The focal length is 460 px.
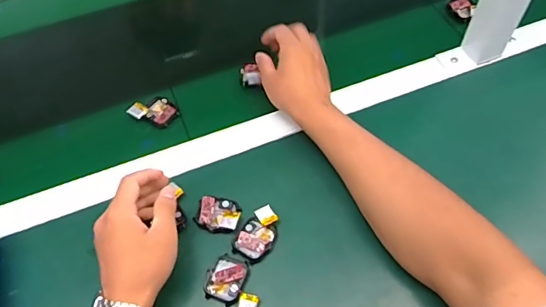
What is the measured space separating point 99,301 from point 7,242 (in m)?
0.16

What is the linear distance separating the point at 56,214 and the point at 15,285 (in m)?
0.08

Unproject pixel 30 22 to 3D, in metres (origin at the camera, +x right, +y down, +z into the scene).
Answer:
(-0.469, -0.253, 0.883)

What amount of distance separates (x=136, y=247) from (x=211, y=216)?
4.07 inches

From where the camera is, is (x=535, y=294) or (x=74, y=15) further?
(x=74, y=15)

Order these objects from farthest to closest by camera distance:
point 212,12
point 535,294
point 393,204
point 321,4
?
point 212,12, point 321,4, point 393,204, point 535,294

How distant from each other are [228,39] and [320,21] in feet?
1.07

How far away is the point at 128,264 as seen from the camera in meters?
0.41

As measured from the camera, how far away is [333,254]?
47.4cm

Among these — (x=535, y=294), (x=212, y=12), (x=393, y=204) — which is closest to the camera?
(x=535, y=294)

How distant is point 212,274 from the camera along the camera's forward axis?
0.47 meters

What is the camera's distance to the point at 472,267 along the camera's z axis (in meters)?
0.40

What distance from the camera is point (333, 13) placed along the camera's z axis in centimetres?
101.1

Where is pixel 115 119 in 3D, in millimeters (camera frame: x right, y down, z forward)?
(-199, -43, 580)

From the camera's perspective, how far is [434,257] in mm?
422

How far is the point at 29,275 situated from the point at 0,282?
3.1 cm

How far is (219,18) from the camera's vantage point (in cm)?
124.0

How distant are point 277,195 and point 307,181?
0.04 m

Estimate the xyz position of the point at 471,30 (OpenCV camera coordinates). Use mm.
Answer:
(256, -158, 590)

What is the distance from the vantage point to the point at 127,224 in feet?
1.37

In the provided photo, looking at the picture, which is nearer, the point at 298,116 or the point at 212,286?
the point at 212,286

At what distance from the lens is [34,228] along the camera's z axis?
506 millimetres

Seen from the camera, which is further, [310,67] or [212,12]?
[212,12]
